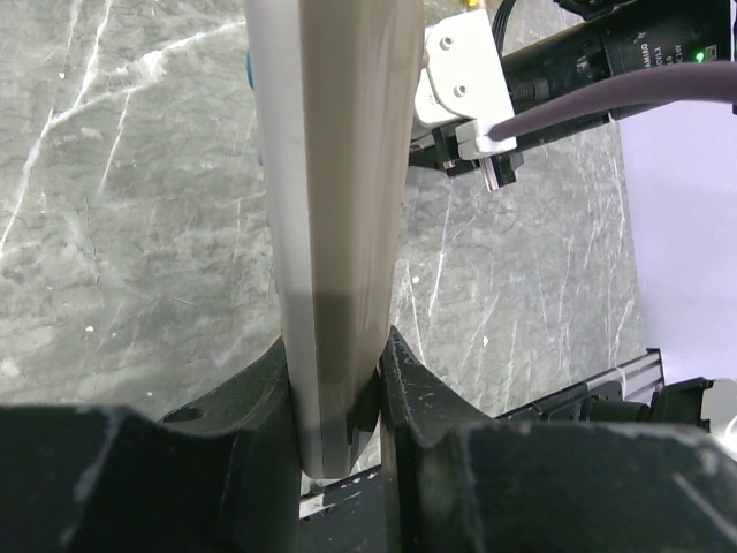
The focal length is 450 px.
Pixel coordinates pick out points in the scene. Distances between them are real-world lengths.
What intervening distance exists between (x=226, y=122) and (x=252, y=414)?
0.242 metres

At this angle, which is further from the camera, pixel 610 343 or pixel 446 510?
pixel 610 343

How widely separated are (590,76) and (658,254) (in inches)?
23.83

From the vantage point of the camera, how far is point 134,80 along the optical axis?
9.54 inches

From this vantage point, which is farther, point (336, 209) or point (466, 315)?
point (466, 315)

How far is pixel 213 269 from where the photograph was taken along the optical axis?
26.2 cm

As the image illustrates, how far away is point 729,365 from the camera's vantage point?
0.664 metres

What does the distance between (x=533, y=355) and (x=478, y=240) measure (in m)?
0.146

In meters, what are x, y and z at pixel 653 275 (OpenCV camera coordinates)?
(0.466, -0.006, 0.726)

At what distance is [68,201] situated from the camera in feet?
0.714

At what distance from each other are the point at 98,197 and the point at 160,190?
0.031m

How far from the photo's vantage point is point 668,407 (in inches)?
17.76

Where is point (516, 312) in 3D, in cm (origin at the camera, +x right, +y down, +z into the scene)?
(15.5, 3.5, 46.7)

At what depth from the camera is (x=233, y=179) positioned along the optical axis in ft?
0.902

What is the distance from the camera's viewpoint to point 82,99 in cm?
22.5

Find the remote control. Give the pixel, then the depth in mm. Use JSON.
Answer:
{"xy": [334, 173], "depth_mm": 58}

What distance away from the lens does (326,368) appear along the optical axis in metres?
0.087

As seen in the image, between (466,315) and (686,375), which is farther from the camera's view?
(686,375)
